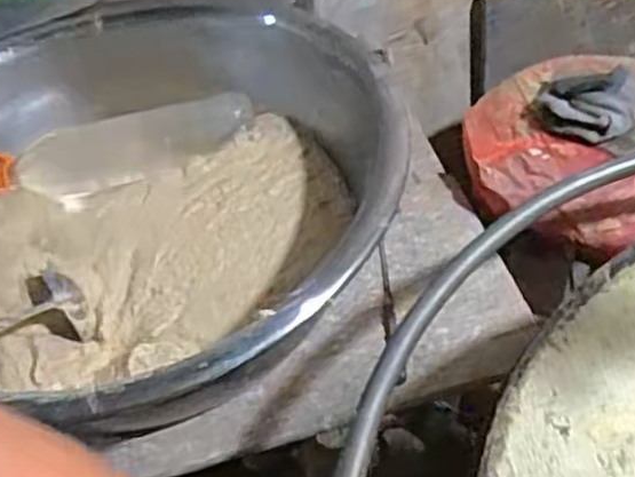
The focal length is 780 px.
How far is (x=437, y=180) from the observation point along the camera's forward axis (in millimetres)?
984

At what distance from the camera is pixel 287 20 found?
98.6 centimetres

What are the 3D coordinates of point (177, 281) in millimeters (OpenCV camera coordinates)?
(-154, 47, 872)

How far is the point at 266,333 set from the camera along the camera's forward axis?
0.631m

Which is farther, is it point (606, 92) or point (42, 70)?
point (42, 70)

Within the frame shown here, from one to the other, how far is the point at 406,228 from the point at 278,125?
0.702 feet

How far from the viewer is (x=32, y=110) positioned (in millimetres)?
1064

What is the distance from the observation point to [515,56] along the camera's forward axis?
119.6 centimetres

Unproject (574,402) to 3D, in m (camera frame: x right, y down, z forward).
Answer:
(0.170, 0.107, 0.522)

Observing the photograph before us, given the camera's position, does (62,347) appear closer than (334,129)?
Yes

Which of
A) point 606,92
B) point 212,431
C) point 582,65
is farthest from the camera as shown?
point 582,65

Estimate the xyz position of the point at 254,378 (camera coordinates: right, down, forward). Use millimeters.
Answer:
(-64, 141, 807)

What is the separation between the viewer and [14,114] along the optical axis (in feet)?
3.477

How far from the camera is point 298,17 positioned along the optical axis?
989 millimetres

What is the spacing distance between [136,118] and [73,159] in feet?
0.306

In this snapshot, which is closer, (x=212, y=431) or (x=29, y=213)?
(x=212, y=431)

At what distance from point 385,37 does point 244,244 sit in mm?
400

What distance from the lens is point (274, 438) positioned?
0.769 meters

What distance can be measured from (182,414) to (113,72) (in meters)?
0.501

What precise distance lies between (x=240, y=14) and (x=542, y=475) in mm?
731

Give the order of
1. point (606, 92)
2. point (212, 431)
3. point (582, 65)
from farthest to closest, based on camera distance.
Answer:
point (582, 65) > point (606, 92) > point (212, 431)

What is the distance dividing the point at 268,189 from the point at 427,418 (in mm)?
663

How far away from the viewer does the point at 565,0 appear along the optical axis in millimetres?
1125
